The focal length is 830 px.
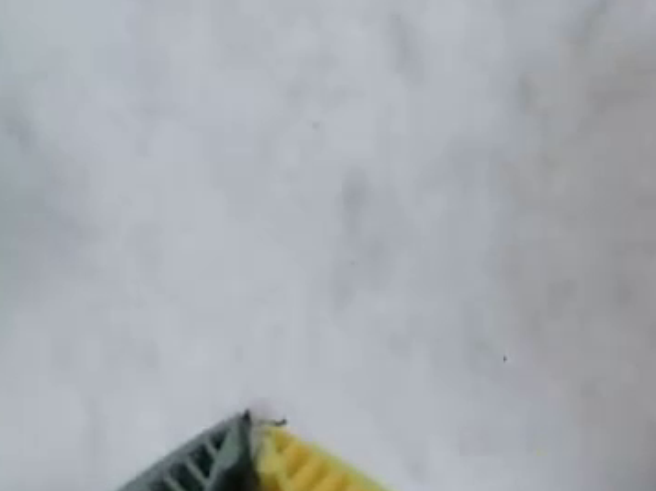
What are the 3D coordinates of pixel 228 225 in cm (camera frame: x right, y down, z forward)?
(-2.2, -0.4, 18.6)

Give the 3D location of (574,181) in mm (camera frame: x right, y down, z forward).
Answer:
(54, -14, 184)

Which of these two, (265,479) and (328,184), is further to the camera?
(328,184)

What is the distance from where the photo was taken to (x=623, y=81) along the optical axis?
18.0cm

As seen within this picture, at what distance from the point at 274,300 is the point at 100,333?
41mm

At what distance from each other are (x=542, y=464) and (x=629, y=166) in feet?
0.235

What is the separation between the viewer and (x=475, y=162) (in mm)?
183

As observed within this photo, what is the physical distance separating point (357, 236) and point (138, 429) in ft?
0.228

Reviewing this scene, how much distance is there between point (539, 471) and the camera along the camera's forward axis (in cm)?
19.6

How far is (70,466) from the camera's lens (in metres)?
0.196

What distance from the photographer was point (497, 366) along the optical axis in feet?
0.629

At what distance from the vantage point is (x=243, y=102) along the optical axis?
0.181 metres

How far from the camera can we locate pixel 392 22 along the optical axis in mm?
178

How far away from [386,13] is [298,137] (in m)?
0.031

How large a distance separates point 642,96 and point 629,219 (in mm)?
26

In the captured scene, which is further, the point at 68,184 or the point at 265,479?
the point at 68,184

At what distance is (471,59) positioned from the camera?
7.07 inches

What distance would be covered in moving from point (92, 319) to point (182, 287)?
0.88 inches

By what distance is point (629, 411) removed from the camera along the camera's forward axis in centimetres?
19.3

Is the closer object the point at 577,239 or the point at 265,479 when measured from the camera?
the point at 265,479

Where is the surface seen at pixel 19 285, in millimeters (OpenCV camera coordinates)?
(-70, 9, 188)
